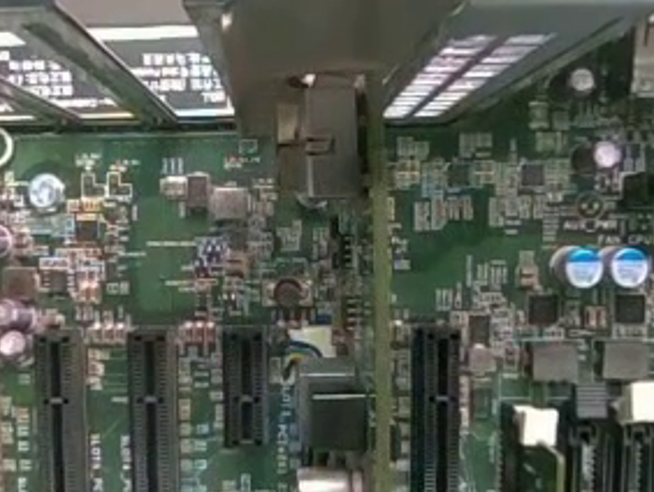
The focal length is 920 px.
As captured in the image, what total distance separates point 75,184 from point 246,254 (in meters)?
0.040

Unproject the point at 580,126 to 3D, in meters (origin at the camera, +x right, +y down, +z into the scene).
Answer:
(0.054, -0.025, 0.202)

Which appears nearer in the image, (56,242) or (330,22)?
(330,22)

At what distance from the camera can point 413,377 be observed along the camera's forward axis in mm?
198

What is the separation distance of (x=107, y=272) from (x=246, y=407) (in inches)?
1.67

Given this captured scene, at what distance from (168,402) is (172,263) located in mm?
31

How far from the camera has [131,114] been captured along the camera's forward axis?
0.614 ft

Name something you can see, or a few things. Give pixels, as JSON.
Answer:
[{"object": "gpu", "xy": [381, 358]}]

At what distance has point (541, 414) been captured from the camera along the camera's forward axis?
7.22 inches

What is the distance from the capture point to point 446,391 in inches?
7.67

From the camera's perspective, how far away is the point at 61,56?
4.67 inches

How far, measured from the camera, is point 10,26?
98 mm

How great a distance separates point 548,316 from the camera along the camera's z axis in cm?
20.2

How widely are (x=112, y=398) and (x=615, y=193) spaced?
0.118 meters

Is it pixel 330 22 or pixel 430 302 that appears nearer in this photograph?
pixel 330 22

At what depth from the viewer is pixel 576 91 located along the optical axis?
19.2cm

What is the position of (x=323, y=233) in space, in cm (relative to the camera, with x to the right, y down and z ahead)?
(-0.1, -0.2, 20.0)
